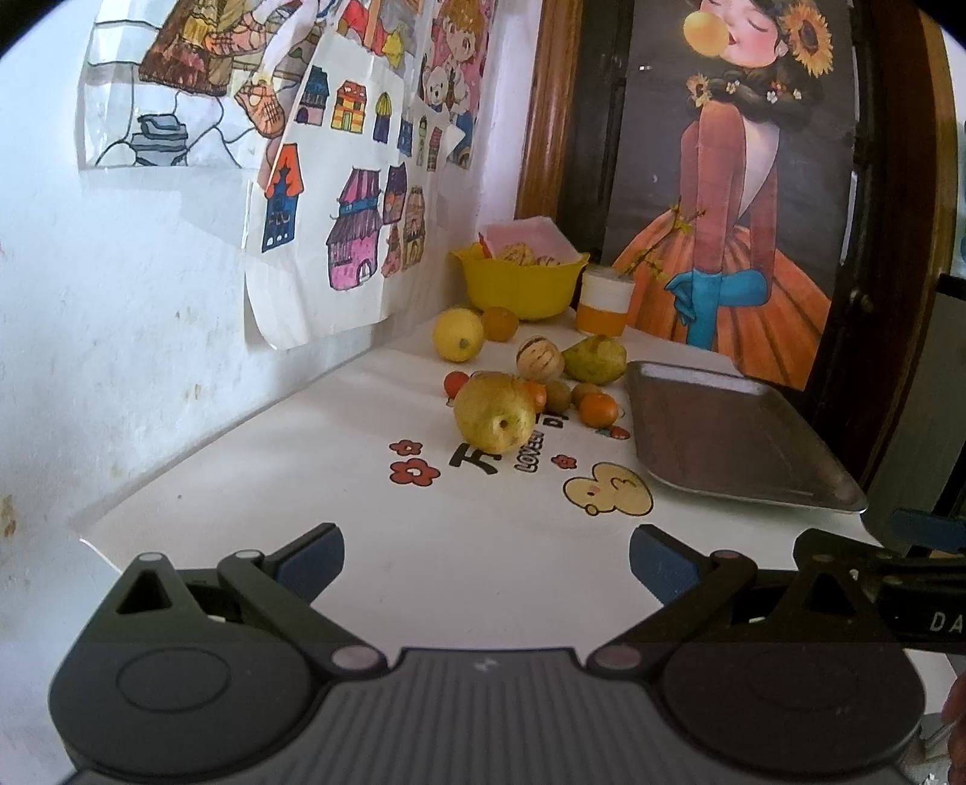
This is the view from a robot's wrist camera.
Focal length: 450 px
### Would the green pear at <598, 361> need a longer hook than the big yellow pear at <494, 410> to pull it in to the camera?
Yes

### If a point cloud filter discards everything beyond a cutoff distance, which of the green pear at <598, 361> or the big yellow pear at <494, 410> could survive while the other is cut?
The big yellow pear

